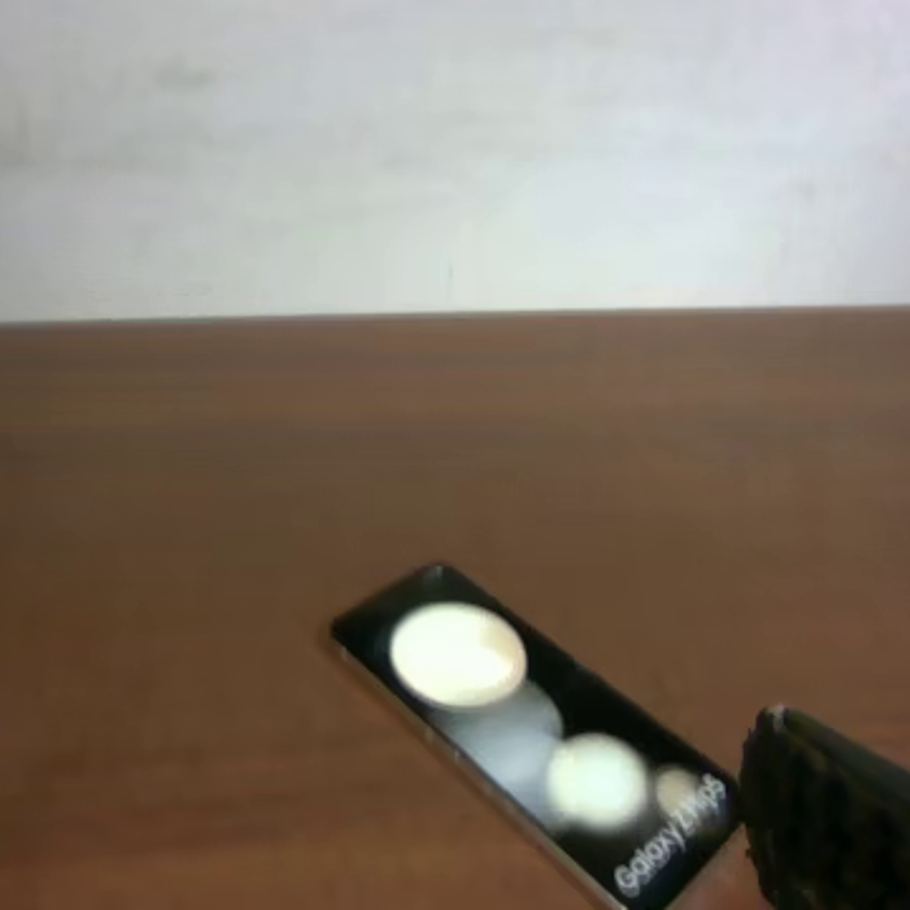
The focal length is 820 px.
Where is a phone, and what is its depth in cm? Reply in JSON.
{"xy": [612, 792], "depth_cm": 29.4}
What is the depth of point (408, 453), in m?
0.479
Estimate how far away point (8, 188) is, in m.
0.558
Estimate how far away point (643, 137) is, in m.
0.581
